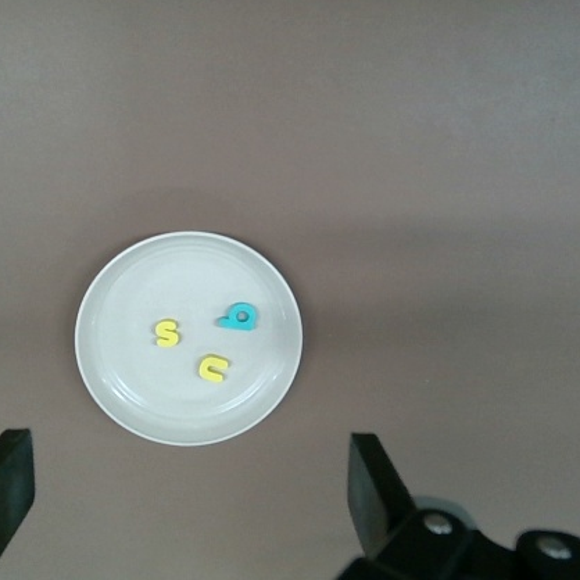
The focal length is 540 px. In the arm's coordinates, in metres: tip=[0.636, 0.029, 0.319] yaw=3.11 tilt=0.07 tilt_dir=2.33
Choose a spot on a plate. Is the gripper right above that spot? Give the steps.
Plate: pixel (132, 290)
Spot straight below the gripper: (197, 259)
Error right in the image: about -0.058 m
Error up in the image: about -0.027 m
Image right, in the arm's axes = (cos(yaw), sin(yaw)) = (cos(3.11), sin(3.11)) = (-1.000, 0.032)
Image up, in the arm's axes = (-sin(yaw), cos(yaw)) = (-0.032, -1.000)
Move = error right * image right + error up * image up = -0.058 * (-1.000, 0.032) + (-0.027) * (-0.032, -1.000) = (0.059, 0.025) m
Target = tip + move = (0.636, 0.029) + (0.059, 0.025) = (0.695, 0.054) m
Distance to move = sqrt(0.059^2 + 0.025^2) = 0.064 m
Lined up (within 0.02 m)? 0.064 >= 0.02, so no
